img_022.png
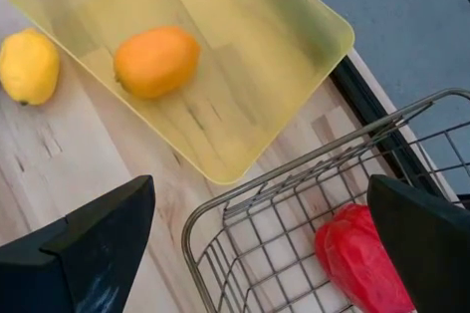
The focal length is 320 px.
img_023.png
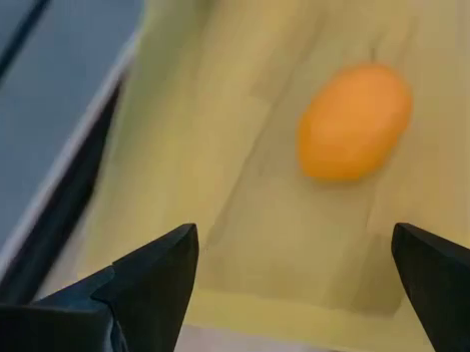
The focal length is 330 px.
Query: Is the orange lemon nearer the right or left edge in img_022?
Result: left
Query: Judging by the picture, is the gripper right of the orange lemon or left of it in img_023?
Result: left
